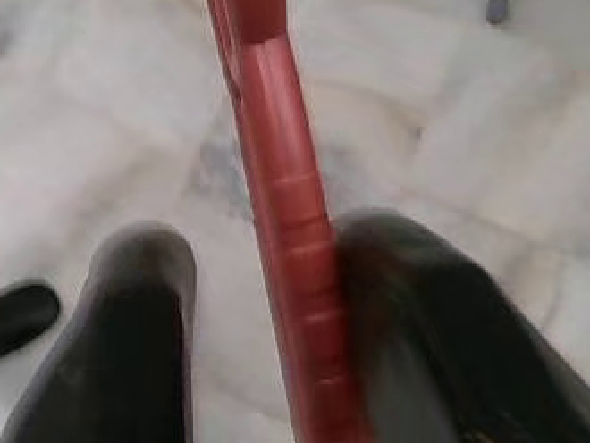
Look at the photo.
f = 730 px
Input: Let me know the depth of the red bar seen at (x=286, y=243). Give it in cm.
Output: 9 centimetres
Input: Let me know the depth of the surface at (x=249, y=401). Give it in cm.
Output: 72 centimetres
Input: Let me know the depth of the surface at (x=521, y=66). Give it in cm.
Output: 89 centimetres
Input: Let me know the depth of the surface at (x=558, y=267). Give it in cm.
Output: 81 centimetres
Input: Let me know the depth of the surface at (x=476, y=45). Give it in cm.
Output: 90 centimetres
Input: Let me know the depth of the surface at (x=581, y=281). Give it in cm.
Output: 81 centimetres
